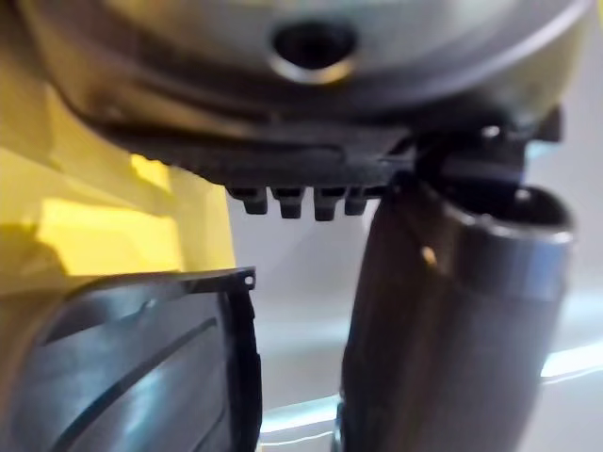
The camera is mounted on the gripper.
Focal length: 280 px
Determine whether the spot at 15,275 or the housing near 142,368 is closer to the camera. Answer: the spot at 15,275
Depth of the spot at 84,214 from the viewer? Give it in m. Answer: 0.116 meters
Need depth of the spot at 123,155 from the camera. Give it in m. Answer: 0.149 meters
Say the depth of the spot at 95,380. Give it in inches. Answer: 3.6 inches
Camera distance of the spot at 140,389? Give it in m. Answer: 0.113 meters
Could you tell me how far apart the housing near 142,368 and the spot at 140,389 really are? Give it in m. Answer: 0.008 meters
